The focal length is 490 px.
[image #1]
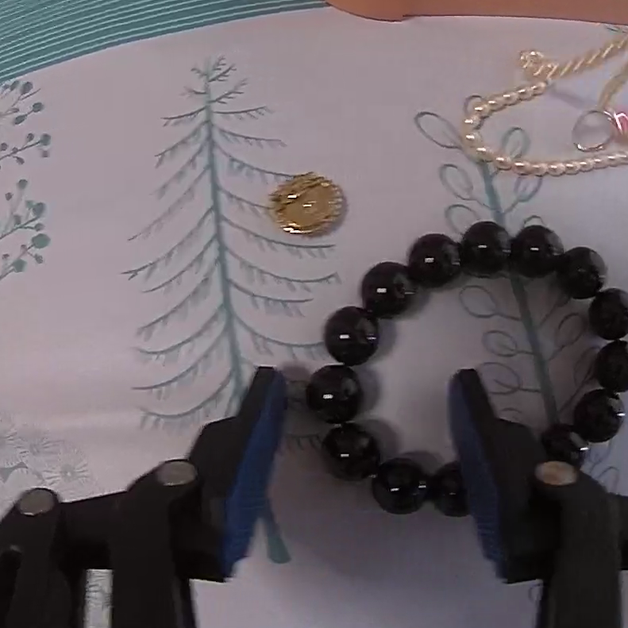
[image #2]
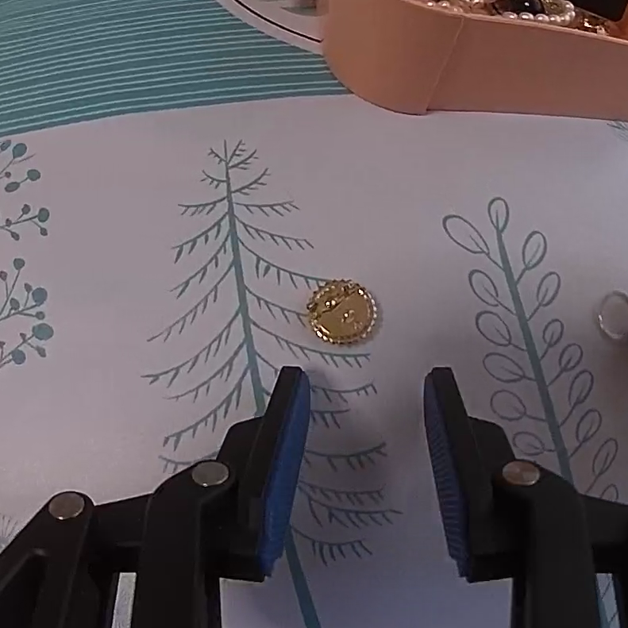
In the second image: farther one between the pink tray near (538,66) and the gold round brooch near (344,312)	pink tray
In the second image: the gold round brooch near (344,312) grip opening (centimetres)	2.0
